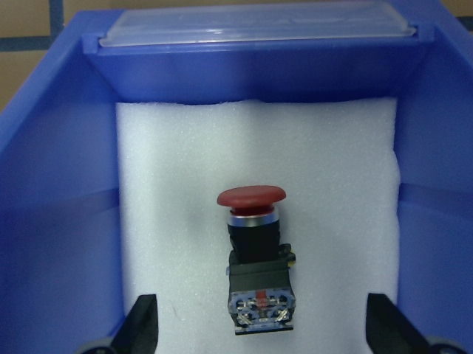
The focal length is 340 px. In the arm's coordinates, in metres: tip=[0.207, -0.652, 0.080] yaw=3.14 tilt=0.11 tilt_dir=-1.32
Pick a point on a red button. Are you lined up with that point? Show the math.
Red button: pixel (255, 257)
Going straight down, the gripper lands at: (263, 283)
Gap right in the image ≈ -0.004 m
Gap up in the image ≈ 0.014 m
Image right, in the arm's axes = (cos(yaw), sin(yaw)) = (cos(3.14), sin(3.14)) = (-1.000, 0.002)
Image up, in the arm's axes = (-sin(yaw), cos(yaw)) = (-0.002, -1.000)
Move = gap right · image right + gap up · image up = -0.004 · (-1.000, 0.002) + 0.014 · (-0.002, -1.000) = (0.004, -0.014) m
New position = tip + move = (0.207, -0.652) + (0.004, -0.014) = (0.211, -0.666) m
Length of the move = √(0.004² + (-0.014)²) = 0.015 m
Lined up (within 0.02 m)? 0.015 < 0.02, so yes
